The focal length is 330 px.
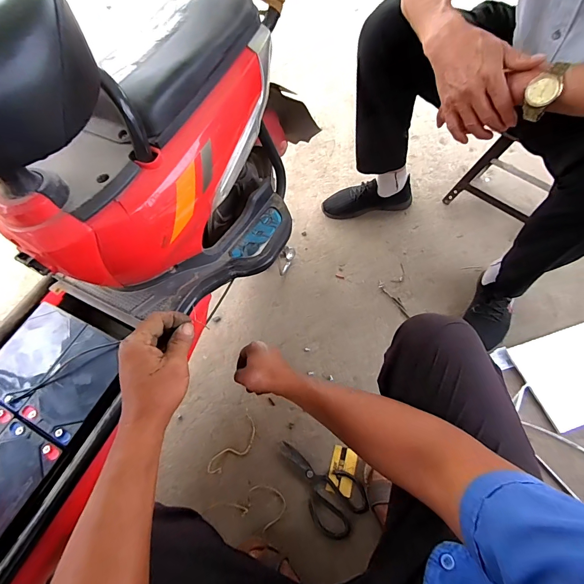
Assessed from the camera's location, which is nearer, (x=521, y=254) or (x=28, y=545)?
(x=28, y=545)

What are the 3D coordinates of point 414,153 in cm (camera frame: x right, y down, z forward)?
(43.9, -49.8, 119.7)

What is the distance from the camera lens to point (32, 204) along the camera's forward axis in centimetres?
34.1

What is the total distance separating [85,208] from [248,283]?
1.918 feet

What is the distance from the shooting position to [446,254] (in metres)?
0.96

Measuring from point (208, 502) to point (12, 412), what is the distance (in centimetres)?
38.9

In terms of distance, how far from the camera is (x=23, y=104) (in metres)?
0.24

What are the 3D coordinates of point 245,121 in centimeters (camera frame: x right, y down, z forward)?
(-7.1, -25.9, 50.6)

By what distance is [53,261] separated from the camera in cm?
38.8

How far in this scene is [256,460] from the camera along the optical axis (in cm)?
69.8

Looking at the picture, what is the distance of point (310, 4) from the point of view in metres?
1.70

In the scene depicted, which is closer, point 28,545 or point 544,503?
point 544,503

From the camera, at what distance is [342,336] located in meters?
0.84

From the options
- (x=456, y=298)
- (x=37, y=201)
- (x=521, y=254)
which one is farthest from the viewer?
(x=456, y=298)

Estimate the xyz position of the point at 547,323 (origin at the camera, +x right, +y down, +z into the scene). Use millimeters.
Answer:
(624, 77, 816)

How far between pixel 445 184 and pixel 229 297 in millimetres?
781

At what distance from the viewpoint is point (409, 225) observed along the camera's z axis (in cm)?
102.5

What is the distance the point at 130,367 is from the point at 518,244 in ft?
2.35

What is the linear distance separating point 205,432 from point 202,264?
0.39m

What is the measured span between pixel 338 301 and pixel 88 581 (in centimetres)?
72.0

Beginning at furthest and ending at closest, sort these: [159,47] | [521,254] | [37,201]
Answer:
[521,254], [159,47], [37,201]

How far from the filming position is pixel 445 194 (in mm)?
1056

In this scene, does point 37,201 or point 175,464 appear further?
point 175,464
